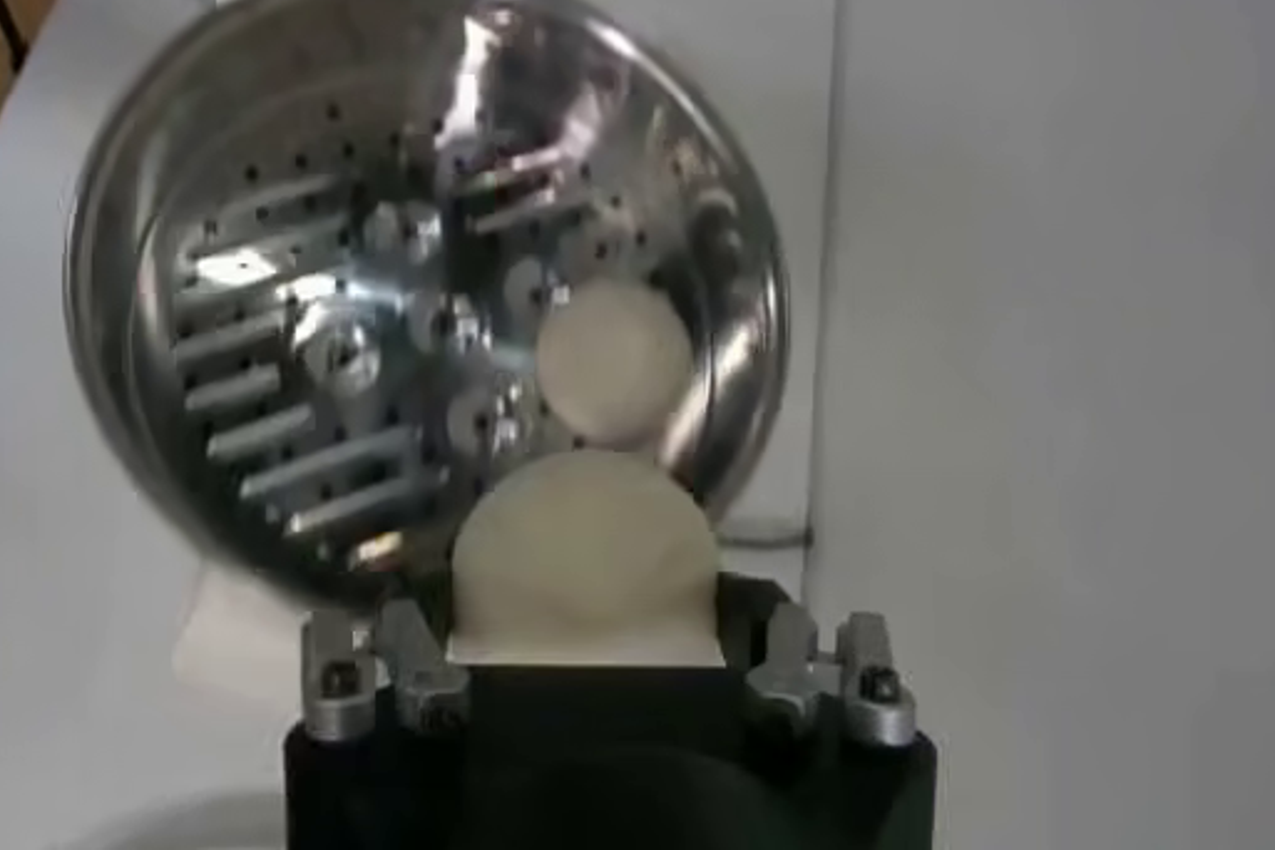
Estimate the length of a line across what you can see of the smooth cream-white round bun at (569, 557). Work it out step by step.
Actual size ≈ 7.3 cm
Edges: (453, 557), (717, 557)
Size in the image = 717 − 453 = 264 px
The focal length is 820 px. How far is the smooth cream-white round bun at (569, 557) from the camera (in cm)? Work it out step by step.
Depth = focal length × actual size / size in the image = 820 × 7.3 / 264 = 22.7 cm
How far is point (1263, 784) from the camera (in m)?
0.259
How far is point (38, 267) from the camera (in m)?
0.509
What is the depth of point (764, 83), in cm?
68.4
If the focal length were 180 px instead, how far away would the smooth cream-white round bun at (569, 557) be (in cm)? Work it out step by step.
Depth = focal length × actual size / size in the image = 180 × 7.3 / 264 = 5.0 cm
